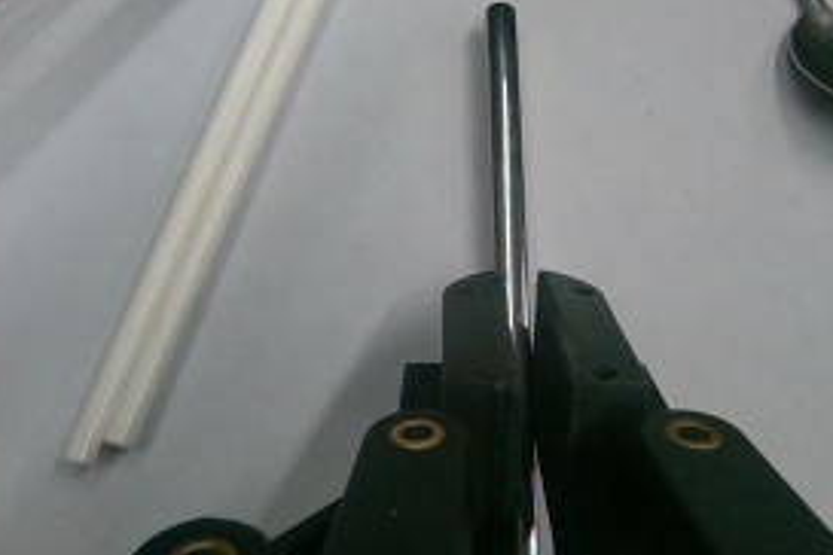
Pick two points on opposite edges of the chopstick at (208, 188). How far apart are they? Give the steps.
True span ~ 1.1 cm
Edges: (185, 178), (238, 201)
Span in the image = sqrt((238 - 185)**2 + (201 - 178)**2) = 58 px
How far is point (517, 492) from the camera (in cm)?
8.2
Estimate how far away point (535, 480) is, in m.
0.088
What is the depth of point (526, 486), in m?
0.086
